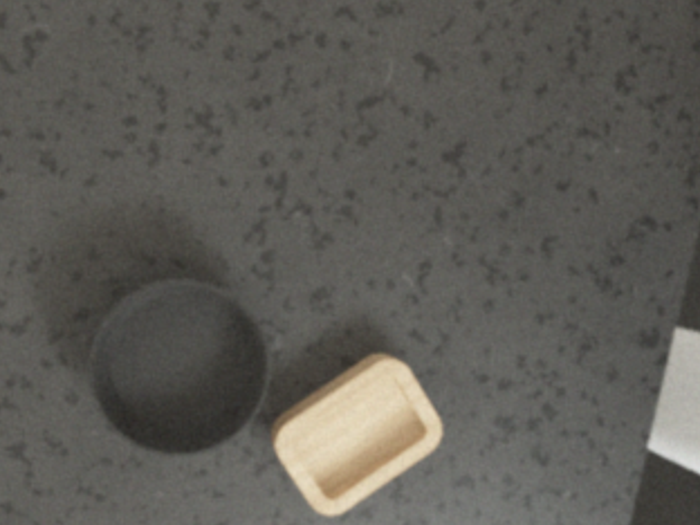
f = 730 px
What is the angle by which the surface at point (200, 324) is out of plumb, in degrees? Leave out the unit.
90
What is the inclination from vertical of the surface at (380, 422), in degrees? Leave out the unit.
90
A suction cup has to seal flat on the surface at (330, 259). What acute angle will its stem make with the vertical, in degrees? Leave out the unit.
0
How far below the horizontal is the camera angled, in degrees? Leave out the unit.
74
